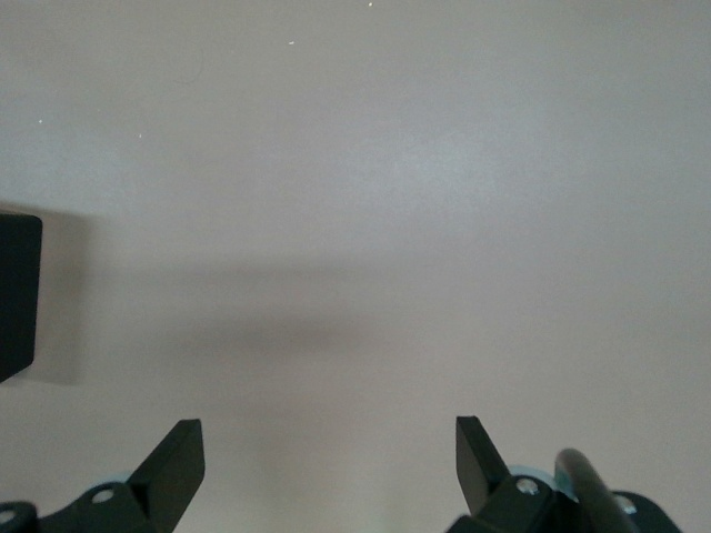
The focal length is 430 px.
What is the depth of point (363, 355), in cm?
61.9
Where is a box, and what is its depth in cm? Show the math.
Pixel: (17, 294)
Edges: (21, 214), (21, 370)
Span in the image = 370 - 214 = 156 px
Physical span ≈ 21.9 cm
Depth = focal length × physical span / span in the image = 430 × 21.9 / 156 = 60.4 cm
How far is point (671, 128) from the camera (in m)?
0.570
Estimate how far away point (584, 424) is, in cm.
62.5
